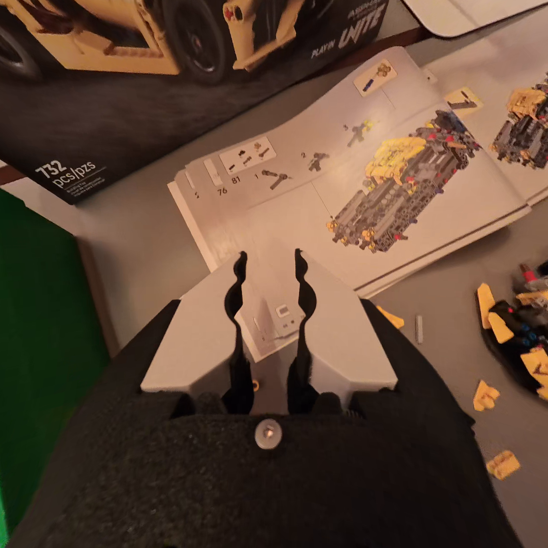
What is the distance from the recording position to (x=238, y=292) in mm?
104

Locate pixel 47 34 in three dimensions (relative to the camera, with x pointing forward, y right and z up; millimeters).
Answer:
(129, -127, 134)

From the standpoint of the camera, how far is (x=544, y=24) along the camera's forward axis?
28.0 centimetres

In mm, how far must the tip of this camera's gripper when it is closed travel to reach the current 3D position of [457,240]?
161

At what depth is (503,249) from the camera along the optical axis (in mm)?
221

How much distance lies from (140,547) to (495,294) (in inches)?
11.25

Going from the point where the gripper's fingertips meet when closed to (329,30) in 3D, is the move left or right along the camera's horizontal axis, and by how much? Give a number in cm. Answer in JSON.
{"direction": "right", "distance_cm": 5.5}

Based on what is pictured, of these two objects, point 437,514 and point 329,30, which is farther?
point 329,30

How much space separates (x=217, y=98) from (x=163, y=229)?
13.3cm

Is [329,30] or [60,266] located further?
[329,30]

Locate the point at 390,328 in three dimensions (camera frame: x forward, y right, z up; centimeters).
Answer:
(8.1, 4.1, -1.9)

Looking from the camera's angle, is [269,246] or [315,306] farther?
[269,246]

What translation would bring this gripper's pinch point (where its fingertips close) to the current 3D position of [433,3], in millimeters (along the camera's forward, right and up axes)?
(129, 196, 318)

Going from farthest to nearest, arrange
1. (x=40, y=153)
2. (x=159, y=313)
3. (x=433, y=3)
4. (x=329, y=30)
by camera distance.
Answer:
(x=433, y=3) > (x=329, y=30) > (x=40, y=153) > (x=159, y=313)

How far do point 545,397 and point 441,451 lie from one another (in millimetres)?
229

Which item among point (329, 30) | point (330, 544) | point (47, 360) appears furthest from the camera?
point (329, 30)

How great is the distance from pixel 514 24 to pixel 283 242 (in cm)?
39.8

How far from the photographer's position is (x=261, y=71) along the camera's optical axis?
0.220 m

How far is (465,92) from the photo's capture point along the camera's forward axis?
0.255 m

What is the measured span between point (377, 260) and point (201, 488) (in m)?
0.208

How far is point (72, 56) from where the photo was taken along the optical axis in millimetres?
141

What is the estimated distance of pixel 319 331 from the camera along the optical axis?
0.080m

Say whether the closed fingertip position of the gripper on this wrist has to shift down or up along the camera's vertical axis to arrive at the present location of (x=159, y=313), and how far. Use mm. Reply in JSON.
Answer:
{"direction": "down", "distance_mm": 29}

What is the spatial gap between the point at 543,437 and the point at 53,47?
0.440 metres

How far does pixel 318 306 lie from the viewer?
9.0cm

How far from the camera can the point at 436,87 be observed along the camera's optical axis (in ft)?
0.838

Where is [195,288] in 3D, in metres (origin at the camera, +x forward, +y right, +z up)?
(0.100, -0.034, -0.006)
